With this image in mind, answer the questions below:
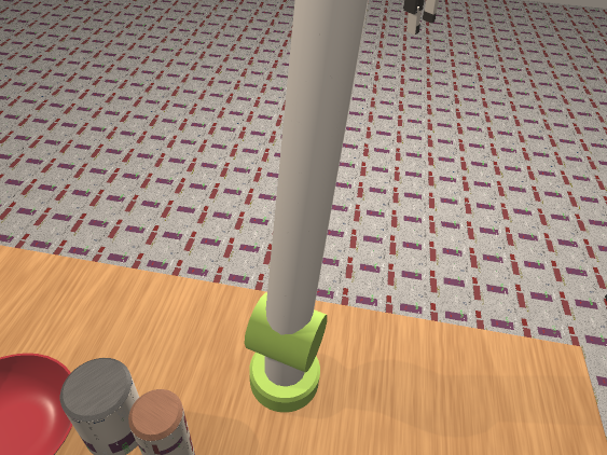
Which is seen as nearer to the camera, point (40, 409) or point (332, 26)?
point (332, 26)

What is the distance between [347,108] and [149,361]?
460 millimetres

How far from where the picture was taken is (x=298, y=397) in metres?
0.609

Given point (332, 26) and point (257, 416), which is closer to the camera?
point (332, 26)

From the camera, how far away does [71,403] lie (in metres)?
0.508

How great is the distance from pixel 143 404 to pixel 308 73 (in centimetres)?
35.7

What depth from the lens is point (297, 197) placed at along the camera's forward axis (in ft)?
1.441

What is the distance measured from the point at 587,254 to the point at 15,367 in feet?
6.713

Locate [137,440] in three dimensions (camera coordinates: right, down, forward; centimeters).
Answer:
(-16.4, 21.0, 47.9)

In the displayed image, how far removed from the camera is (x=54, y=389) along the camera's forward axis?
0.619 metres

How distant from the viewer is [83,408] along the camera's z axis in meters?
0.506

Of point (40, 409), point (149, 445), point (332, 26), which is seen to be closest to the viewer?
point (332, 26)

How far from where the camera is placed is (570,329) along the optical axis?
68.08 inches

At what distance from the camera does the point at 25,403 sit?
2.011 feet

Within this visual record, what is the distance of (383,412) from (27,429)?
443 millimetres

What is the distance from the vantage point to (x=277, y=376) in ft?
1.977

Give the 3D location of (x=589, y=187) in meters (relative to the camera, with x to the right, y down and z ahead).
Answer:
(1.339, -0.191, 2.320)
